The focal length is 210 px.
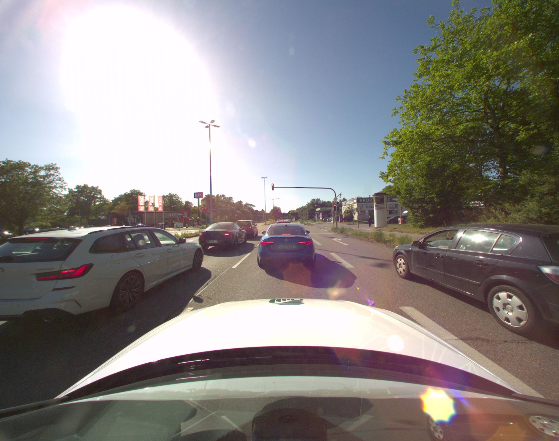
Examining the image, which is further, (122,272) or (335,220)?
(335,220)

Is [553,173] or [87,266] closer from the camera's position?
[87,266]

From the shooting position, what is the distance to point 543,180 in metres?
9.16

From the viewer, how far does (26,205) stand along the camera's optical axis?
21298 millimetres

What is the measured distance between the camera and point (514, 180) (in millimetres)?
11133

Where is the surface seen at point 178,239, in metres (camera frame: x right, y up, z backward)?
(-2.79, -0.55, -5.59)

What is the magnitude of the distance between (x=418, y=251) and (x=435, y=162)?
572 inches

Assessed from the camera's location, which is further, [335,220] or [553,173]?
[335,220]

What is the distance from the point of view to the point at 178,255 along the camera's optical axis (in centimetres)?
529

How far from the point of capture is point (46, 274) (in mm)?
2909

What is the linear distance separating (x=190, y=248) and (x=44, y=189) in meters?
27.7

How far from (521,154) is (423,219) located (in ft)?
20.9

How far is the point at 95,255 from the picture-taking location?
320 centimetres

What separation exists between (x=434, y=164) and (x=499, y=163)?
342cm

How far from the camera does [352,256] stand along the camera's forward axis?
28.2ft

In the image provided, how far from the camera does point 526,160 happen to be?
38.2 feet

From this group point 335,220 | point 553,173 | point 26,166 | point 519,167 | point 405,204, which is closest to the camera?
point 553,173

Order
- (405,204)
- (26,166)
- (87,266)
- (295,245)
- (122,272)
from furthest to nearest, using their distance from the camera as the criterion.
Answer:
(26,166)
(405,204)
(295,245)
(122,272)
(87,266)

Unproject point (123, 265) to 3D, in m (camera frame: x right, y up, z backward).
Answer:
(-2.71, -0.78, -3.55)

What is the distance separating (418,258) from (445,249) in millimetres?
765

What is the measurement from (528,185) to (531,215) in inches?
68.2

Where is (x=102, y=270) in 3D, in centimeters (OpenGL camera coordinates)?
(-275, -78, -318)

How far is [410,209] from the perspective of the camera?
17361mm
